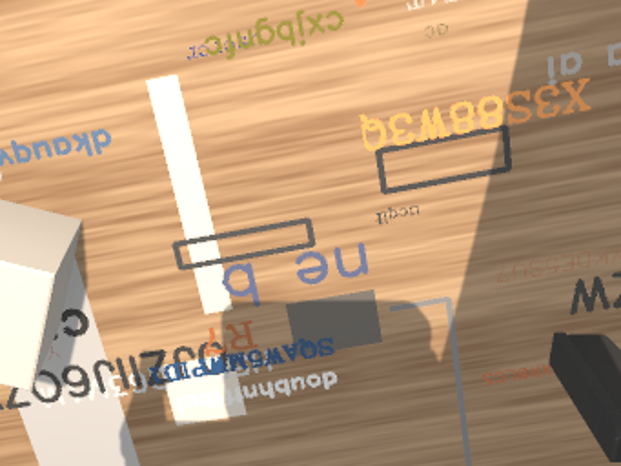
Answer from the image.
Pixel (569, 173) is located 23.7 centimeters from the end effector's fingertips.
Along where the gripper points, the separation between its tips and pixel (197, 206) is 19.8 centimeters.
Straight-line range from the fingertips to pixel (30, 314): 18.6 centimeters.
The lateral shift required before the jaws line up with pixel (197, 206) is 1.5 centimeters to the left.
